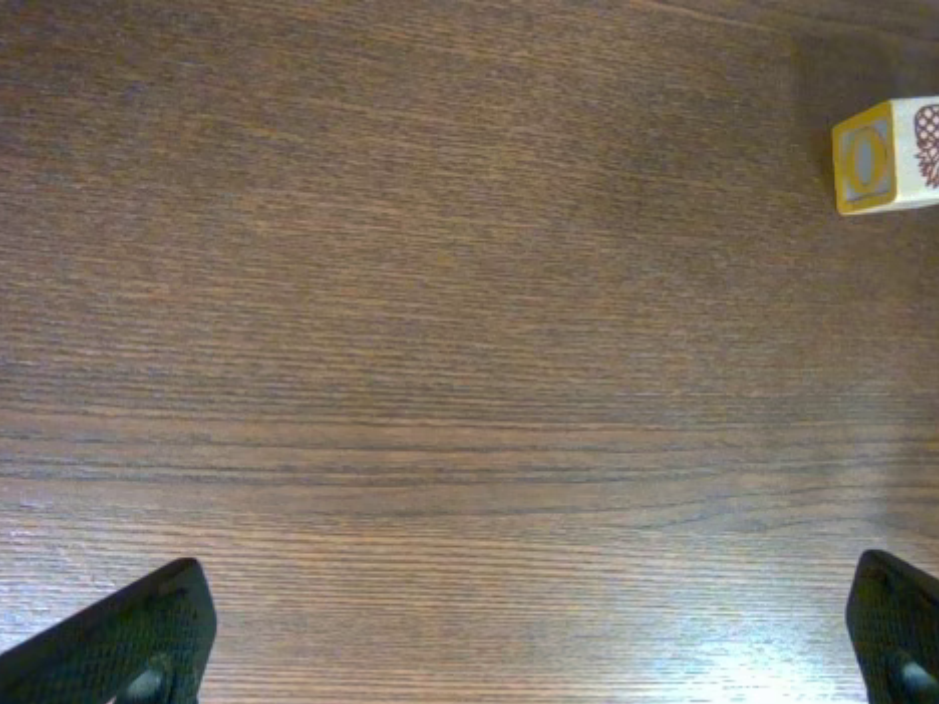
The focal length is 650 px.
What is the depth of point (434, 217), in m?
0.202
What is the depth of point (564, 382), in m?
0.212
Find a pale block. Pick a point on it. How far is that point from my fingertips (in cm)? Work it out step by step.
Where the fingertips would meet: at (528, 593), depth ≈ 9.5 cm
Pale block: at (909, 143), depth ≈ 19.0 cm
Forward = object depth − fingertip depth = 19.0 − 9.5 = 9.5 cm
Right of the fingertips ≈ 11.1 cm
Down from the fingertips ≈ -9.8 cm
Straight-line distance = √(forward² + right² + down²) = √(9.5² + 11.1² + (-9.8)²) = 17.6 cm
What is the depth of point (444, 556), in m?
0.210
